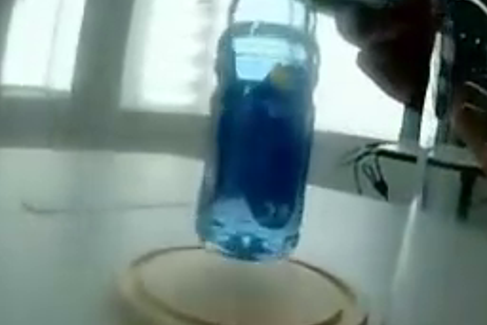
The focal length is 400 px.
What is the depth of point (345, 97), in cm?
137.2
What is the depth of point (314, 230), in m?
0.545
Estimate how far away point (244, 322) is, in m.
0.215
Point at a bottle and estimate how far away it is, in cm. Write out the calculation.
Pixel: (267, 65)
Edges: (212, 114), (312, 126)
Apparent size = sqrt((312 - 212)^2 + (126 - 114)^2) = 101 px
True size ≈ 6.5 cm
Depth = focal length * true size / apparent size = 400 * 6.5 / 101 = 25.7 cm
